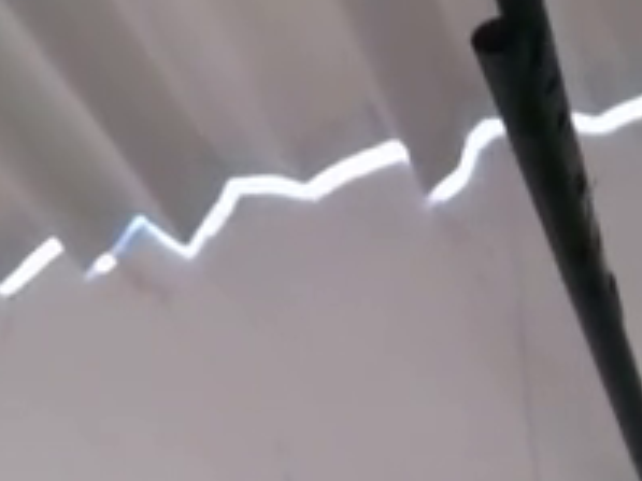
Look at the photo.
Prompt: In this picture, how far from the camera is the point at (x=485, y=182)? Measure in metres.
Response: 1.46

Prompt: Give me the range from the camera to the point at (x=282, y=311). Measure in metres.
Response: 1.46

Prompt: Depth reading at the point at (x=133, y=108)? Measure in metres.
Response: 1.45

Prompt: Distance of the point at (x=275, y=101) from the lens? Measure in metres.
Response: 1.46

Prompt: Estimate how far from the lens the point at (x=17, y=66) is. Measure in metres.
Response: 1.37

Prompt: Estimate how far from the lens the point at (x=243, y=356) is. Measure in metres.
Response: 1.43

